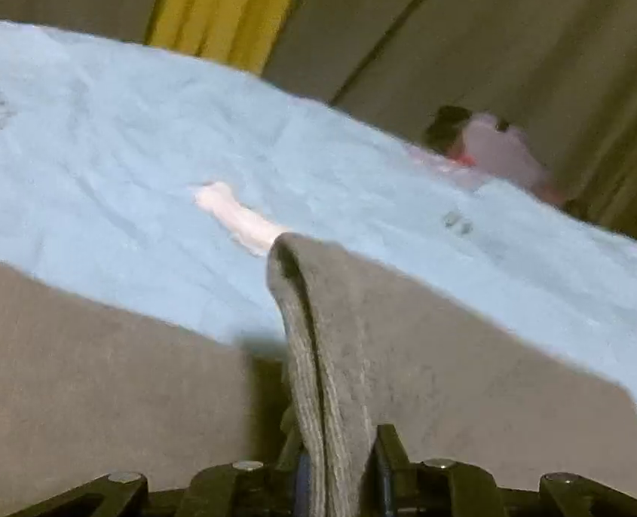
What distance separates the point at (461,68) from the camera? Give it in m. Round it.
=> 1.15 m
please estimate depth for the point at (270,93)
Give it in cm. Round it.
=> 45 cm
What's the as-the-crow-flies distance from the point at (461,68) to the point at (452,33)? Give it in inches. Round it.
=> 3 in
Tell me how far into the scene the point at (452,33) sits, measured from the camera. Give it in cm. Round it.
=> 109 cm
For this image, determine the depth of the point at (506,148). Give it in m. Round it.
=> 1.21 m
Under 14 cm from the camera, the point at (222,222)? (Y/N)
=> N
